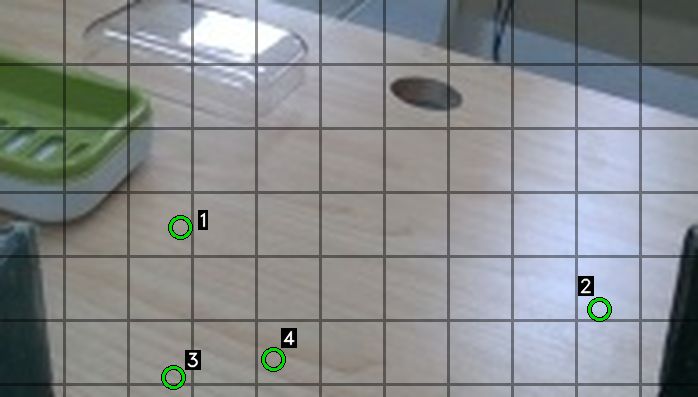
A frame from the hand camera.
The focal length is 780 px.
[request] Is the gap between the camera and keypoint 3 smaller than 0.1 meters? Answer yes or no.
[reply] No.
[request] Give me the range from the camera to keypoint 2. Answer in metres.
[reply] 0.362 meters.
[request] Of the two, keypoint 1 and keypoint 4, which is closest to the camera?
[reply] Keypoint 4.
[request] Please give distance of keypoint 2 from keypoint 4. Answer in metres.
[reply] 0.156 meters.
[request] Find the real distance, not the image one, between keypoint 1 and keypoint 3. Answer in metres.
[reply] 0.098 meters.
